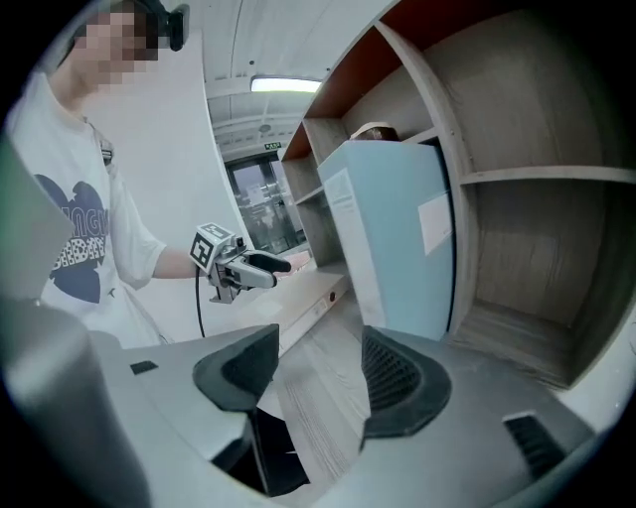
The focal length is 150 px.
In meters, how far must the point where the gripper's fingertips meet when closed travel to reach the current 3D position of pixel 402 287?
0.099

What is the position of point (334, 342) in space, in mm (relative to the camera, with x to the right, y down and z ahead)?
(32, 207, 311)

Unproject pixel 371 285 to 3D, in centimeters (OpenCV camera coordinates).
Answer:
(5.0, 3.3, 14.2)

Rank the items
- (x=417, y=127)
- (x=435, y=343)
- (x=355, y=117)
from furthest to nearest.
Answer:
(x=355, y=117), (x=417, y=127), (x=435, y=343)

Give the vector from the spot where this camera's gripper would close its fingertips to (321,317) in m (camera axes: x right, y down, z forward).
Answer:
(0.010, 0.132, 0.300)

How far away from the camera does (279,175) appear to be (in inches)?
133.82

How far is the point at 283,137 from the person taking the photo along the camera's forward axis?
2.855 m

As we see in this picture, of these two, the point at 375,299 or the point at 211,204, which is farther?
the point at 211,204

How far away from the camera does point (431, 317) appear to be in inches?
7.00

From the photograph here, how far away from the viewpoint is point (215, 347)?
0.199ft

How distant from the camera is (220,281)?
0.789 feet

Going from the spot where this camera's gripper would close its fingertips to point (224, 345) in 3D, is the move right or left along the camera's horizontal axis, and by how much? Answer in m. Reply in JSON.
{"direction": "left", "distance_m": 0.045}

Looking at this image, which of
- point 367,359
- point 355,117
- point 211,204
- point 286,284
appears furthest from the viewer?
point 211,204

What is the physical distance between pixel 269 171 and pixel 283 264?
12.287 ft

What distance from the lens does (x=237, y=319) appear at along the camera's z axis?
41.5 centimetres

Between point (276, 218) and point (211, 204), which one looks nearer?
point (211, 204)

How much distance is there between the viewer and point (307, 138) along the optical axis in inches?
18.58

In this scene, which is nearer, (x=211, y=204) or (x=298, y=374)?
(x=298, y=374)

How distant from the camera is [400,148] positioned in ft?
0.388

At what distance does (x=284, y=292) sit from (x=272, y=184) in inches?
139.50

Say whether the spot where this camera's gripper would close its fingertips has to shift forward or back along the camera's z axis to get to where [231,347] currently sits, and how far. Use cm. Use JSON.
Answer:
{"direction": "back", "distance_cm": 4.1}

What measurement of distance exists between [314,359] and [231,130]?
326.8 cm

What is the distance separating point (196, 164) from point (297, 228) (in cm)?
323.4

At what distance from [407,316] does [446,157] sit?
0.648ft

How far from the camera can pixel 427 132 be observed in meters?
0.134

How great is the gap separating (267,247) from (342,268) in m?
3.215

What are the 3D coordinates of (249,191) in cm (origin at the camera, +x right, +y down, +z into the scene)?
(-164.3, -140.8, 317.6)
